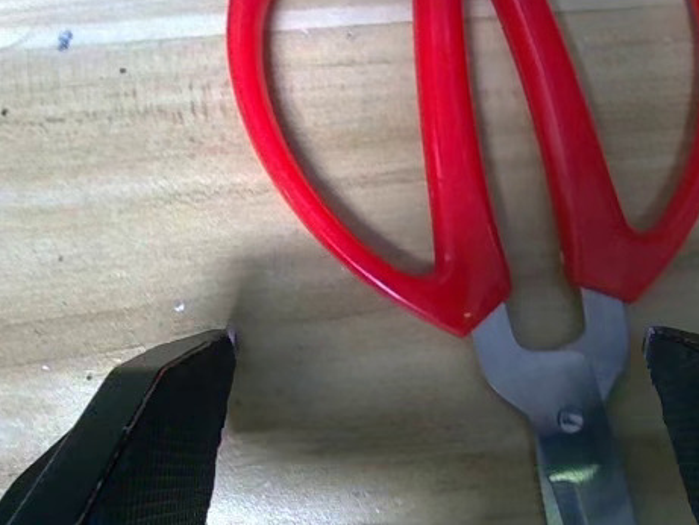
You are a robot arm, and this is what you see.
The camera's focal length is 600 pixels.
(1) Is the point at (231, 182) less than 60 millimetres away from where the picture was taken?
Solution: no
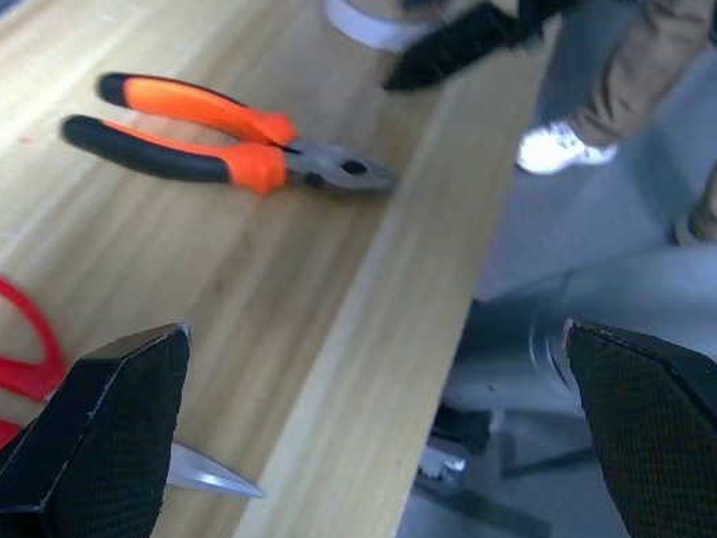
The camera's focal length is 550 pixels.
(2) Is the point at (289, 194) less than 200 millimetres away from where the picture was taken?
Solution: no
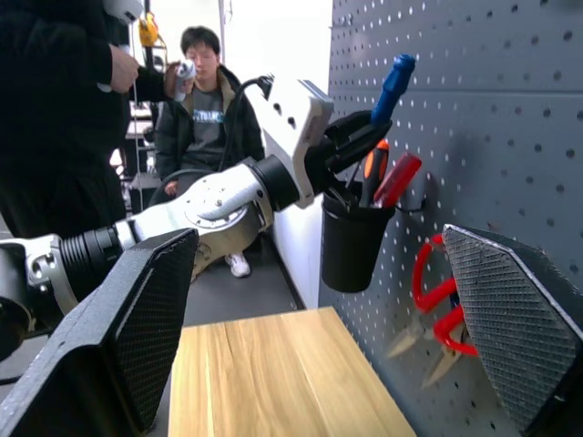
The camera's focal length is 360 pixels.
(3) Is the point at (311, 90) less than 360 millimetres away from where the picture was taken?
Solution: yes
